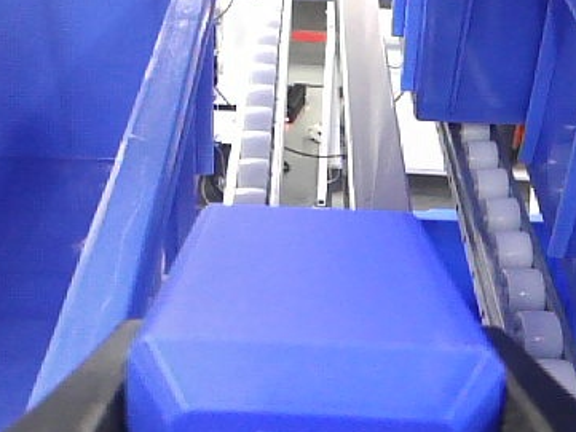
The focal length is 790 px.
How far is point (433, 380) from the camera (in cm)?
8.8
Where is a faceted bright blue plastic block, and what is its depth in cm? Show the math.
Pixel: (316, 373)
Endpoints: (128, 400), (500, 400)
Size in pixels = 500 - 128 = 372 px
Real size ~ 4.3 cm
Distance from the camera = focal length * real size / size in pixels = 790 * 4.3 / 372 = 9.1 cm
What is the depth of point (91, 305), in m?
0.222
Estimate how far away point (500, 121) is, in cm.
60.5
